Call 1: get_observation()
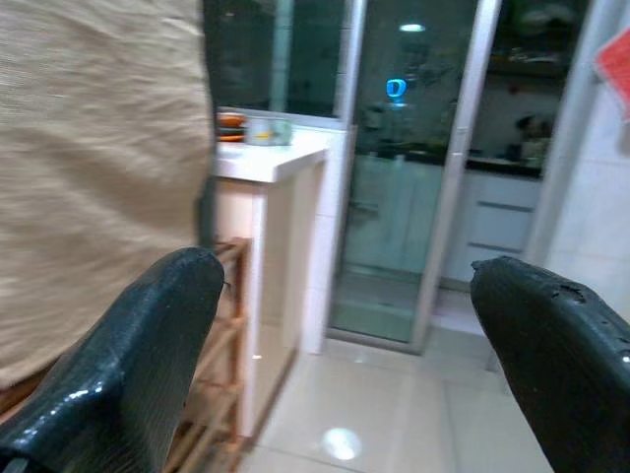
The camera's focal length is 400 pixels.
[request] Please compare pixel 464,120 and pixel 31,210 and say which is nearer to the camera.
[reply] Pixel 31,210, it seems.
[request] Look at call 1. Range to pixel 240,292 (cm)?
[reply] The depth is 87.7cm.
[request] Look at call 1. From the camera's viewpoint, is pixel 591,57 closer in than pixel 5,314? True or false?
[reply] false
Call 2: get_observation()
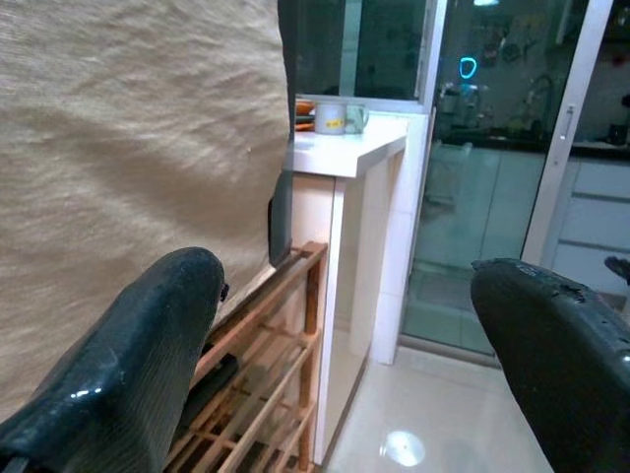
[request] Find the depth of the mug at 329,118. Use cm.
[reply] Looks like 99.9cm.
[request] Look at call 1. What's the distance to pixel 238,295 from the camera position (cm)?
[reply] 87.8cm.
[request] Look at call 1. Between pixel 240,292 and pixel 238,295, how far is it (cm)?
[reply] Looks like 0.8cm.
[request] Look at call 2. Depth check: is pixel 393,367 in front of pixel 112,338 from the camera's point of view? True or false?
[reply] false
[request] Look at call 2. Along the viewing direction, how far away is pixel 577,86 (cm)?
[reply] About 107.0cm from the camera.
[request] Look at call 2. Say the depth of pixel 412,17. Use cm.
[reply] 111.4cm, roughly.
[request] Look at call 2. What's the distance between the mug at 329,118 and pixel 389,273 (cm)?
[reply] 50.4cm
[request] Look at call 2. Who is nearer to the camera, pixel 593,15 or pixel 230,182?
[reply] Pixel 230,182, by the look of it.
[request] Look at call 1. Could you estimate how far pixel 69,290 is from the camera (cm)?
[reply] About 40.0cm from the camera.
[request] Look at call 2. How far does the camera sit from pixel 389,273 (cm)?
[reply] It's 122.4cm away.
